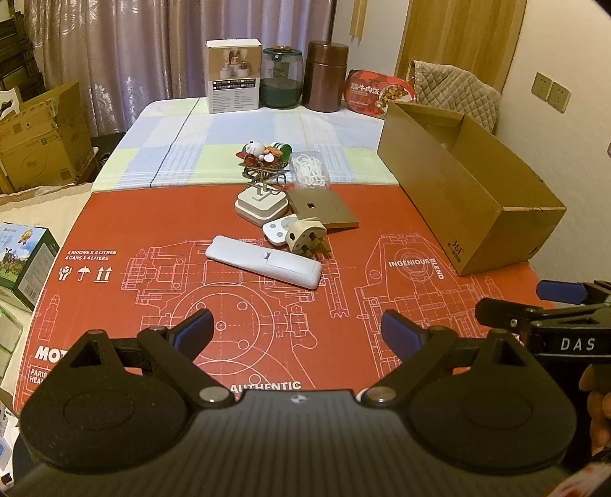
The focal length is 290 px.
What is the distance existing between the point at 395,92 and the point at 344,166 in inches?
14.00

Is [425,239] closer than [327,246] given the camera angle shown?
No

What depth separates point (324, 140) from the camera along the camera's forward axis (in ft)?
1.97

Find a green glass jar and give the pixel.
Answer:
(282, 78)

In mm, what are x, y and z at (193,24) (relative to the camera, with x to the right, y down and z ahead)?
(-547, -1136, 1084)

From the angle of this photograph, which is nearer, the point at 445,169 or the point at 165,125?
the point at 445,169

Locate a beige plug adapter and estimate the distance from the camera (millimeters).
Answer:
(306, 240), 355 millimeters

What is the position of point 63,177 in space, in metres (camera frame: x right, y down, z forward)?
(-0.992, -0.277, 0.877)

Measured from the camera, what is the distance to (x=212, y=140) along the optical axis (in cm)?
56.1

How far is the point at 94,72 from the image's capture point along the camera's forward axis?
110.8 centimetres

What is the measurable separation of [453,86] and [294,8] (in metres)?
0.97

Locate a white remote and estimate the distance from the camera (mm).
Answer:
(264, 261), 340 mm

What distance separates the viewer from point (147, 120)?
2.023ft

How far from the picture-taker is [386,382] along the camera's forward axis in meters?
0.07

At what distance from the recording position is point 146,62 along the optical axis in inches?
47.03

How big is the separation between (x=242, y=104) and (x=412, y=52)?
1.815 ft

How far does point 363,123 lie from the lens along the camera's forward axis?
692 millimetres

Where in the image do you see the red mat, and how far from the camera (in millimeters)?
(115, 306), 286 millimeters

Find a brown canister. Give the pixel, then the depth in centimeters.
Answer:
[324,77], 65.2 centimeters

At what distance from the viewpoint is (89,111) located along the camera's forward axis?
128.4 cm

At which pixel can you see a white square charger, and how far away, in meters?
(261, 205), 0.394 meters

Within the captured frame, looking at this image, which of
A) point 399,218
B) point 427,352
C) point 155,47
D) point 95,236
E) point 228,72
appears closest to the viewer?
point 427,352

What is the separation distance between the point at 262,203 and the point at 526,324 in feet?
1.14
